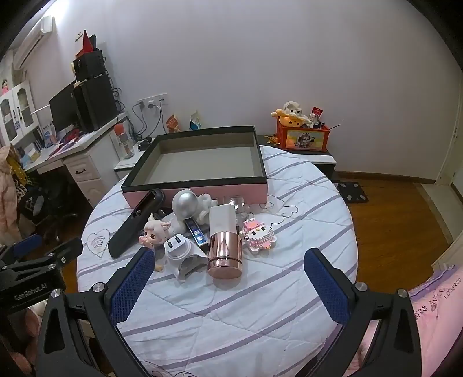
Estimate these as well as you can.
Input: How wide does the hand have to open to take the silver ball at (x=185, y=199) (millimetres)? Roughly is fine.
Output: 42 mm
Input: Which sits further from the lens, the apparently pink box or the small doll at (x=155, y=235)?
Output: The apparently pink box
